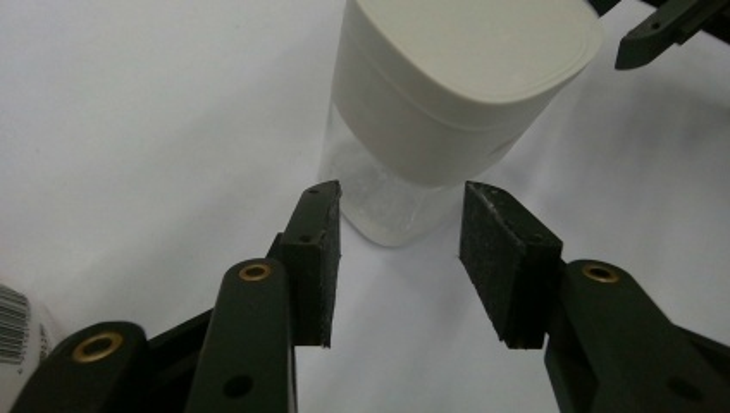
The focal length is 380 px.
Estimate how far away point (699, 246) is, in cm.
24.9
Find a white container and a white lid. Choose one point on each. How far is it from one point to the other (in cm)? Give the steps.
White container: pixel (455, 67), depth ≈ 11.8 cm
White lid: pixel (479, 54), depth ≈ 12.3 cm
Gap across the image ≈ 1.1 cm
Depth gap = 12.3 - 11.8 = 0.5 cm
Straight-line distance = sqrt(gap across the image^2 + depth gap^2) = sqrt(1.1^2 + 0.5^2) = 1.2 cm
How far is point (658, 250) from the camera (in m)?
0.240
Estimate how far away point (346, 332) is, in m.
0.179
